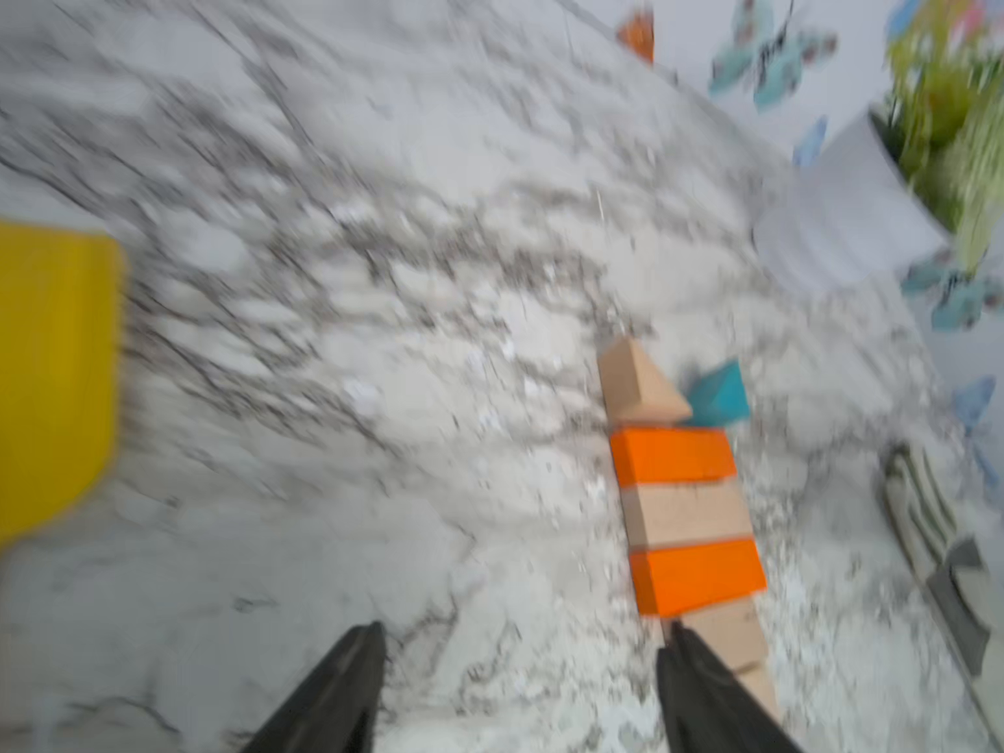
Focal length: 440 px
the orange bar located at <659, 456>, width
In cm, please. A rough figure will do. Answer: 3
